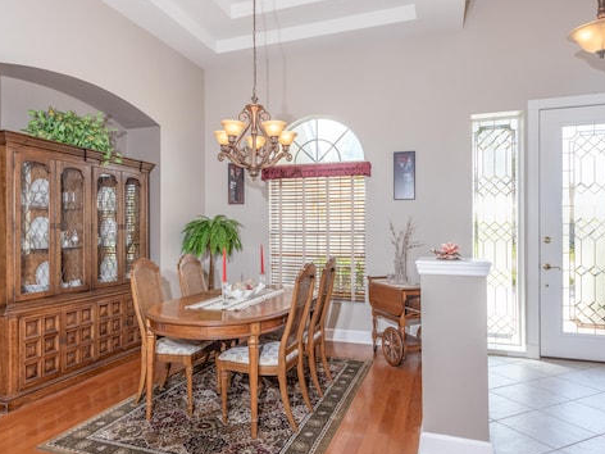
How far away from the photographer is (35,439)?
2454 millimetres

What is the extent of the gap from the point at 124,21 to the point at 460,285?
3.93 m

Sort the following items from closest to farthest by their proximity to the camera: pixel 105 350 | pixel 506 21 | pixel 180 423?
pixel 180 423
pixel 105 350
pixel 506 21

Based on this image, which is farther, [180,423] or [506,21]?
[506,21]

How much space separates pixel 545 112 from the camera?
4260 millimetres

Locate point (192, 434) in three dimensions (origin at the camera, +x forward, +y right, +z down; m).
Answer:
(2.55, -0.69, 1.30)

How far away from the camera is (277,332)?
146 inches

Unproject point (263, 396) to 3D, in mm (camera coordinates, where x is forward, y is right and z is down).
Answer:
(3128, -299, 1291)

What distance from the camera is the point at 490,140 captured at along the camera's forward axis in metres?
4.60

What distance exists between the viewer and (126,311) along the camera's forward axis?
3972 millimetres

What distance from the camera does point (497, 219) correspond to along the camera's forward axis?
454 centimetres

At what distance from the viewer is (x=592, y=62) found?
13.7ft

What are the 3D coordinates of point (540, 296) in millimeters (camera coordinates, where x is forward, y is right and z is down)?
(4255, 2351, 698)

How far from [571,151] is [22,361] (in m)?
5.07

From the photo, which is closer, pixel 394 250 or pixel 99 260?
pixel 99 260

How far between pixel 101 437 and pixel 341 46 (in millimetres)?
4502

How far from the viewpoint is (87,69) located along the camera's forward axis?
3678 millimetres

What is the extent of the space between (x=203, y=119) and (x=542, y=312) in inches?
176

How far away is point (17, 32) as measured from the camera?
10.0ft

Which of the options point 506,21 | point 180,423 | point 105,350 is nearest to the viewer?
point 180,423

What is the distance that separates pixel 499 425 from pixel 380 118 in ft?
10.7

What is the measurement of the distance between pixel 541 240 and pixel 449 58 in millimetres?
2109

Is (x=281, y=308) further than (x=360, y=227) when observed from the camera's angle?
No
